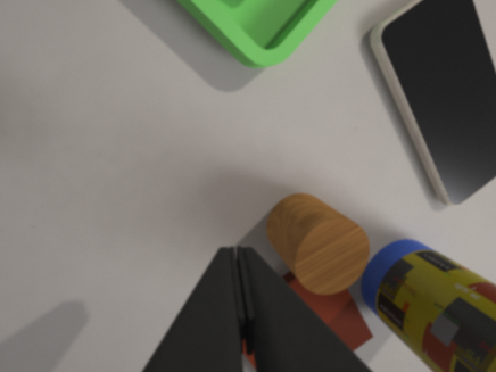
Operator: Please give the horizontal and the vertical move that line up the jaws with the bottle at (x=459, y=332).
Robot: right: 4.7 inches, then down: 2.5 inches
Operator: What's the left-right and up-down distance between where the gripper is pointing and the phone at (x=447, y=89)?
Robot: right: 5.7 inches, then up: 1.9 inches
Operator: How far is the cylinder at (x=317, y=242) laterally from where the fingertips are?
Robot: right: 1.9 inches
Operator: Is pixel (x=3, y=211) on the gripper's line, within 2 inches?
Robot: no
